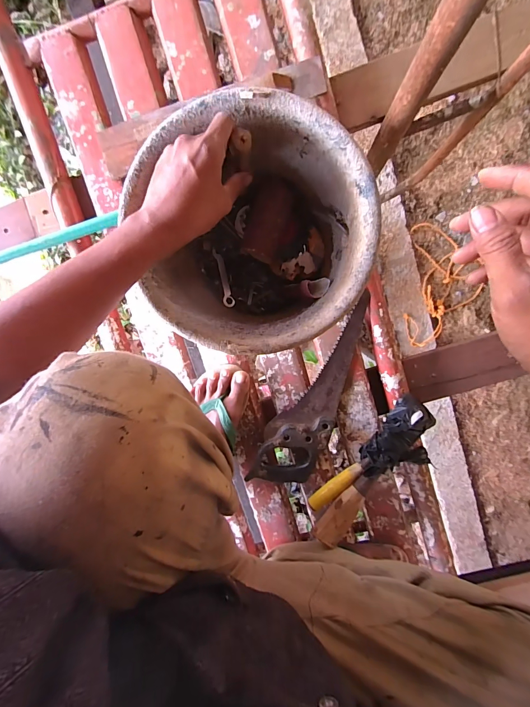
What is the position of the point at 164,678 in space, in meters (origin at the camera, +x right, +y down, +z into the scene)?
(-0.046, 0.151, 0.152)

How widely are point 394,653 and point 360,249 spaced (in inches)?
15.43

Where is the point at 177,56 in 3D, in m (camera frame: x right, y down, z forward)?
(-0.142, -0.479, 0.528)

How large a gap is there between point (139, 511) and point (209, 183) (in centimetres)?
30.0

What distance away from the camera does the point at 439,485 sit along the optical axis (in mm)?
1644

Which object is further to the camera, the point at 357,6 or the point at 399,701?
the point at 357,6

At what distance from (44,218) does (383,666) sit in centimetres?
81.6

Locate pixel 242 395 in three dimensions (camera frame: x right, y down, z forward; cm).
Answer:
(-3.8, 7.2, 56.4)

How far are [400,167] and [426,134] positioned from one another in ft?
0.593

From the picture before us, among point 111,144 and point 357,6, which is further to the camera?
point 357,6

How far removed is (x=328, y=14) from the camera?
4.457 feet

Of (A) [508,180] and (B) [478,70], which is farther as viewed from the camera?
(B) [478,70]

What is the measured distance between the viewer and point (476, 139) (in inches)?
55.56

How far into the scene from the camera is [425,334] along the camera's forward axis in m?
1.476

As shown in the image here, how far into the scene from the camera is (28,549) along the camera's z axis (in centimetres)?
16.1

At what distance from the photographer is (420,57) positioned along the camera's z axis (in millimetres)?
396

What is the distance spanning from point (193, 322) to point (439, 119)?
1.837 feet

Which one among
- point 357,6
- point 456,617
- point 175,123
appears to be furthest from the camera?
point 357,6

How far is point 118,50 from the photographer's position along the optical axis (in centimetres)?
53.4

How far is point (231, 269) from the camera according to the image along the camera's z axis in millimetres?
529

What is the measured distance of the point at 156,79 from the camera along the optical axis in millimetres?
537

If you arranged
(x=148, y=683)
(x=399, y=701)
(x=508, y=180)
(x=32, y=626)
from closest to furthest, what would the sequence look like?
(x=32, y=626)
(x=148, y=683)
(x=508, y=180)
(x=399, y=701)

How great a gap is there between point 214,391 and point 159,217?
1.036 ft
